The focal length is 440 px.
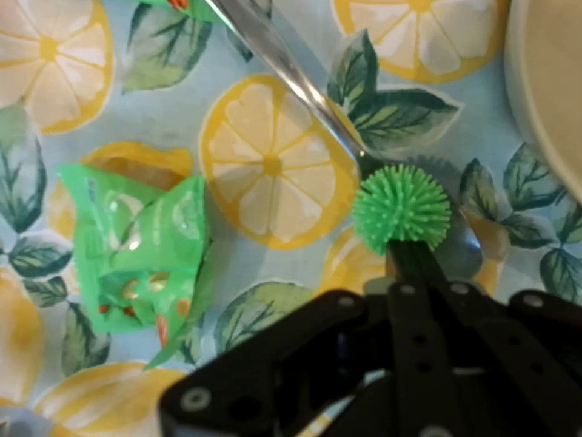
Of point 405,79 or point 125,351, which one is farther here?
point 125,351

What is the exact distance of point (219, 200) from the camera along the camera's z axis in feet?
0.701

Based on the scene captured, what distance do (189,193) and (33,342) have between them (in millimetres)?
121

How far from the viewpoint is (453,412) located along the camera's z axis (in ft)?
0.235

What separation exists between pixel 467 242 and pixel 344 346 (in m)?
0.089

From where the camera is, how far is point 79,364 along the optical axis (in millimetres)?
228

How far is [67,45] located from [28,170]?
0.062m

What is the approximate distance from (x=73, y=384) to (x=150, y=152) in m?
0.117

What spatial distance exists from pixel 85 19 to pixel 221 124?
0.079 meters

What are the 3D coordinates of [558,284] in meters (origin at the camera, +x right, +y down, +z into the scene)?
(0.121, 0.030, 0.191)

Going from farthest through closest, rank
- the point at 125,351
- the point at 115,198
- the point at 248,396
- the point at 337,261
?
1. the point at 125,351
2. the point at 337,261
3. the point at 115,198
4. the point at 248,396

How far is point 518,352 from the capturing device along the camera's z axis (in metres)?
0.089

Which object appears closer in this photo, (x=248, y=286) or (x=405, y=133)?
(x=405, y=133)

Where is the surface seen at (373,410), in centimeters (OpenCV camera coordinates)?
(1.6, 3.7, 8.4)

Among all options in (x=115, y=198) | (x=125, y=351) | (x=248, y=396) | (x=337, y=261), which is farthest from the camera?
(x=125, y=351)

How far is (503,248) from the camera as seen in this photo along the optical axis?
192 millimetres

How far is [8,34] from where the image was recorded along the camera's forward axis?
0.219 m

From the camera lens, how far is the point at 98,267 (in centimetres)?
20.2

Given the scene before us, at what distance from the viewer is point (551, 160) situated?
0.128m

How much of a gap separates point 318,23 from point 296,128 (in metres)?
0.046

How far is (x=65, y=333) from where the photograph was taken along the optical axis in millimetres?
233

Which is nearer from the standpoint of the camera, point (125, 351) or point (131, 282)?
point (131, 282)

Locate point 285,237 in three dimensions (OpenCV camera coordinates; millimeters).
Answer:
(-2, 9, 212)
